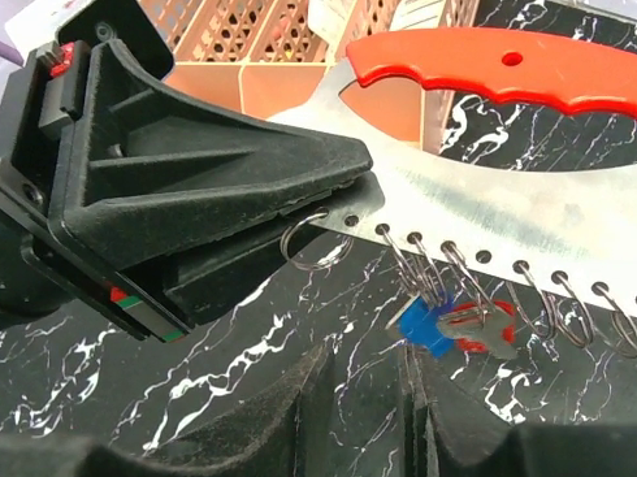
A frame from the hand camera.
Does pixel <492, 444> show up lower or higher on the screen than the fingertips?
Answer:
In the photo, pixel <492, 444> appears lower than the fingertips.
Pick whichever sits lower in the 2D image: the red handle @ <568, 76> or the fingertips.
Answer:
The fingertips are lower in the 2D image.
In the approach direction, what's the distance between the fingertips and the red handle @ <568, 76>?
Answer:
The remaining forward travel before the fingers are even with the red handle @ <568, 76> is 5.9cm.
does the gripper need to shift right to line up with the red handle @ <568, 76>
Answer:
yes
